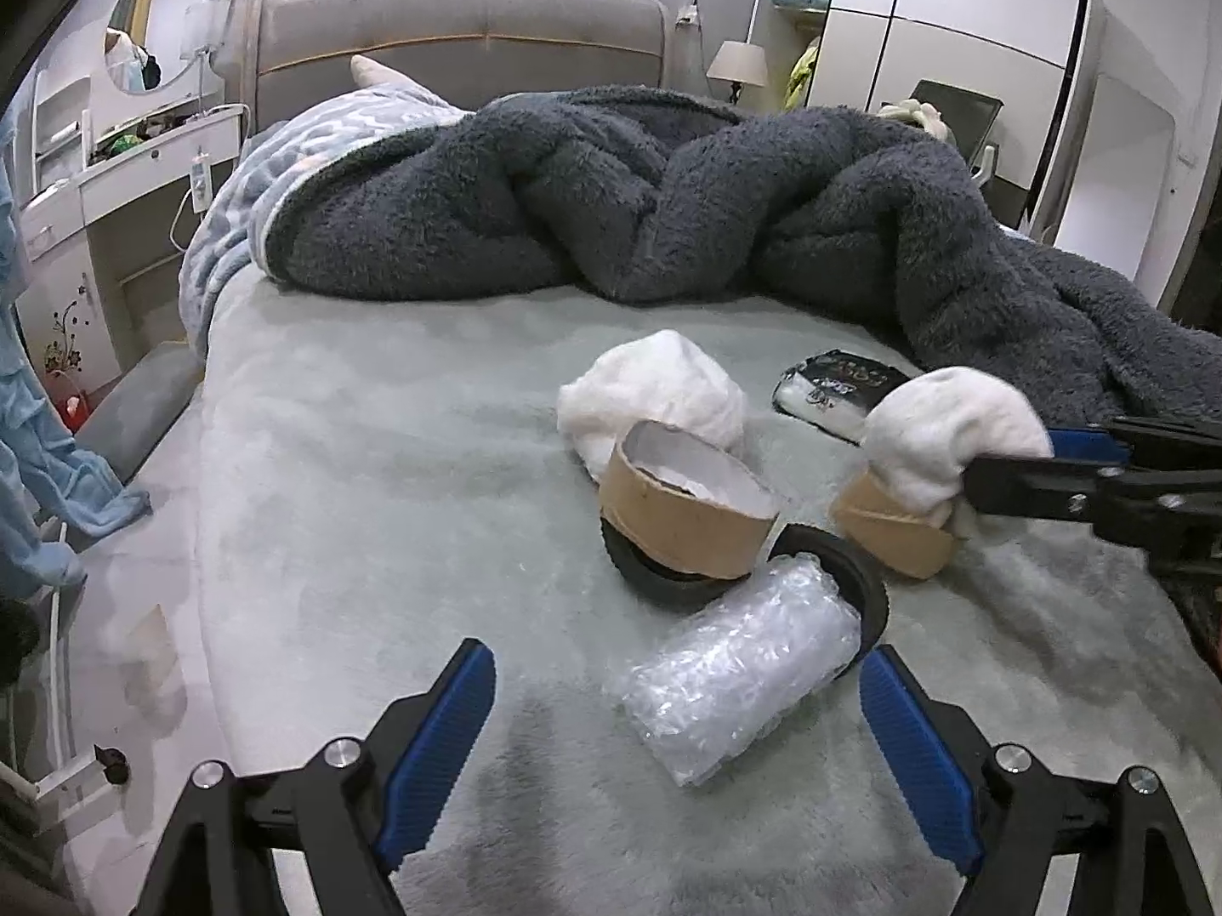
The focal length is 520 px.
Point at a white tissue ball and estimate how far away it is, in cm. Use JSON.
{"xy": [663, 378], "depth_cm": 17.3}
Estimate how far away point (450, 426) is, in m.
0.206
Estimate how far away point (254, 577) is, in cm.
15.0
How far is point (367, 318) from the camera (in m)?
0.275
